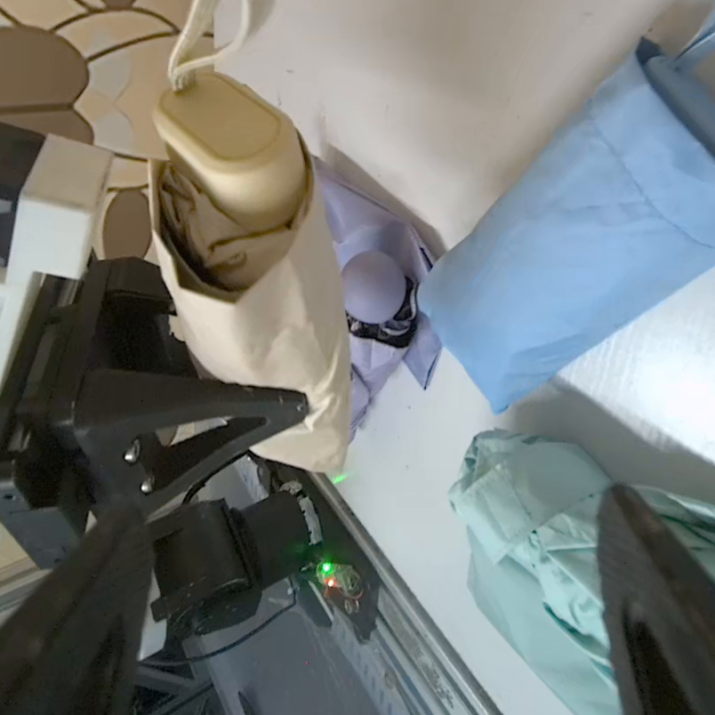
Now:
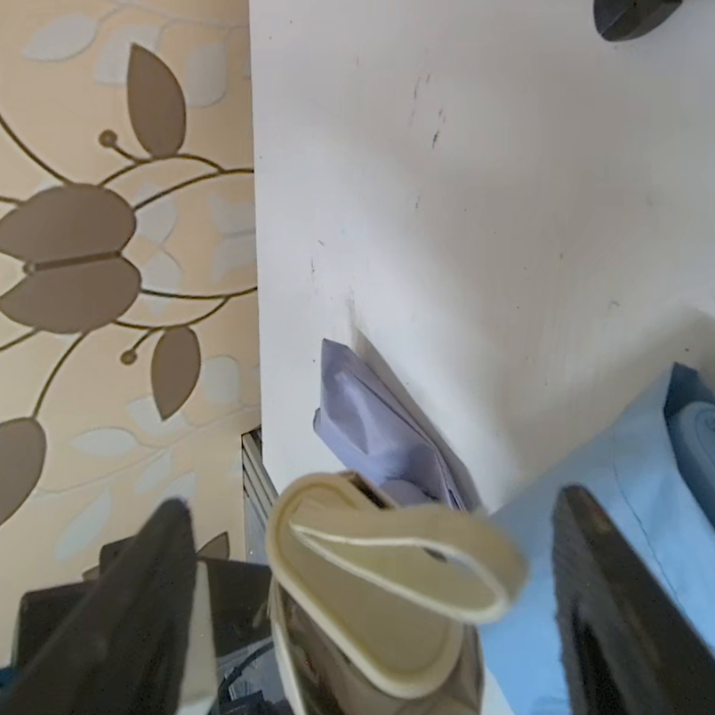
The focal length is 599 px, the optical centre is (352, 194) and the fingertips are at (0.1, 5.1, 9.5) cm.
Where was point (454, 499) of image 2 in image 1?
[426, 257]
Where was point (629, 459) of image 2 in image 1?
[603, 104]
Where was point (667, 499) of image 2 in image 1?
[637, 117]
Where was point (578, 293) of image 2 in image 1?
[553, 14]
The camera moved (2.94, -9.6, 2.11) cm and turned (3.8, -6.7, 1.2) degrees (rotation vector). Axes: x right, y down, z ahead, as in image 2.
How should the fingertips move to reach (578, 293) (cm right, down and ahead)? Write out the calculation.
In image 1: (553, 14)
Lens distortion: small, but non-square pixels can throw off triangulation
Estimated depth ≈ 23.8 cm
Right of the camera ≈ 9.0 cm
Down from the camera ≈ 3.7 cm
Offset = (right, down, depth) - fingertips = (9.0, 3.7, 23.8) - (0.1, 5.1, 9.5) = (8.9, -1.4, 14.3) cm
Would the fingertips close on that exact spot? no
